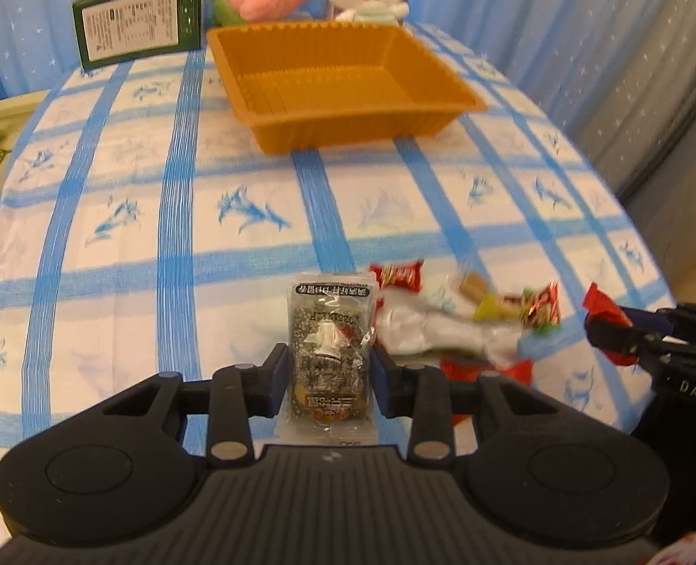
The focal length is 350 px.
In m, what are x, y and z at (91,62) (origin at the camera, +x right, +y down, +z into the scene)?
(-0.390, -0.335, 0.337)

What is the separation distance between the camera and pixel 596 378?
0.820 feet

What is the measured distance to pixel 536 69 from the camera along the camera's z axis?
73.7 centimetres

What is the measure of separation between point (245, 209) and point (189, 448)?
0.19 metres

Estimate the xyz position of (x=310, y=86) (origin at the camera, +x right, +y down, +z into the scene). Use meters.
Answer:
(-0.044, -0.241, 0.375)

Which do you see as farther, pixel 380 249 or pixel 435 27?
pixel 435 27

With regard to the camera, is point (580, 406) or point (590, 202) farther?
point (590, 202)

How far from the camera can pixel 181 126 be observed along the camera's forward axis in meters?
0.31

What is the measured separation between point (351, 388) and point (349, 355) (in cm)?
1.5

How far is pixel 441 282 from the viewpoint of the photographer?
0.888 feet

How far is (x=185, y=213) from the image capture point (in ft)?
0.84

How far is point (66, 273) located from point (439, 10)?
924mm

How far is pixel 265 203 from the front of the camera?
27.7 centimetres

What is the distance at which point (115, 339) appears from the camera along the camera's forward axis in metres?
0.19

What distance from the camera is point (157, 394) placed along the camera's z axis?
7.7cm

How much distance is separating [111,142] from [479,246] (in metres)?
0.38

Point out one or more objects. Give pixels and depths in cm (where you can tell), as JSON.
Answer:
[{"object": "clear speckled snack packet", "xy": [329, 345]}, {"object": "green box", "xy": [141, 21], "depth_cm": 32.3}, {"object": "empty orange tray", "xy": [340, 86], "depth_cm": 38.7}]
